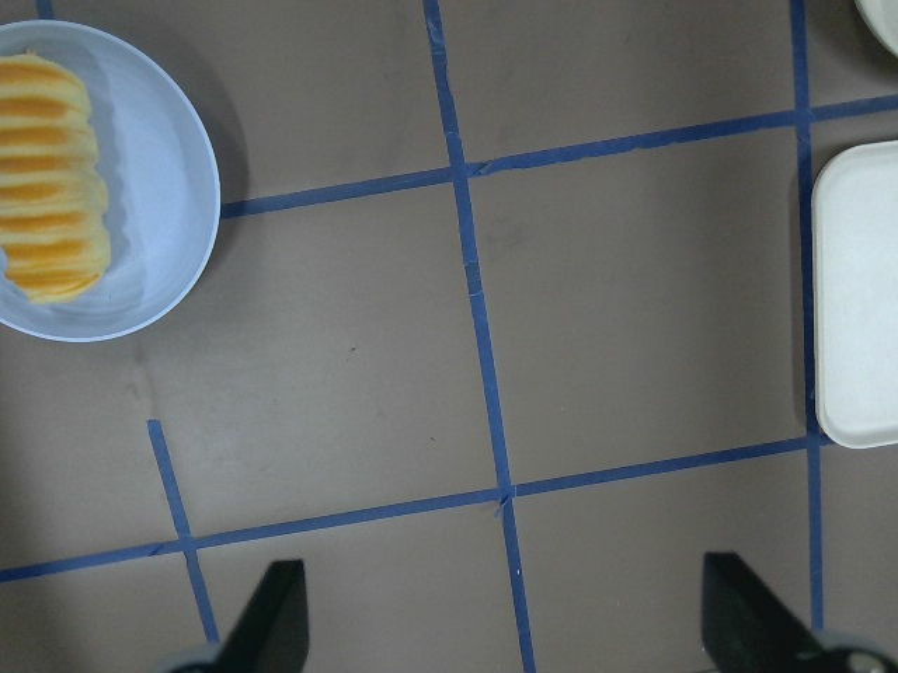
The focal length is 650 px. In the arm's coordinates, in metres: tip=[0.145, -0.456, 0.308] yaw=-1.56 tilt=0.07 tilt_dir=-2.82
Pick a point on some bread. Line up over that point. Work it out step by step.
Bread: pixel (54, 202)
Spot straight below the gripper: (460, 346)
Offset right in the image ≈ -0.248 m
Offset up in the image ≈ 0.106 m
Image right, in the arm's axes = (cos(yaw), sin(yaw)) = (cos(-1.56), sin(-1.56)) = (0.011, -1.000)
Image up, in the arm's axes = (-sin(yaw), cos(yaw)) = (1.000, 0.011)
Move = offset right · image right + offset up · image up = -0.248 · (0.011, -1.000) + 0.106 · (1.000, 0.011) = (0.103, 0.249) m
Goal = tip + move = (0.145, -0.456) + (0.103, 0.249) = (0.248, -0.207) m
Distance to move = √(0.103² + 0.249²) = 0.269 m
Lined up already (within 0.02 m)? 0.269 ≥ 0.02, so no
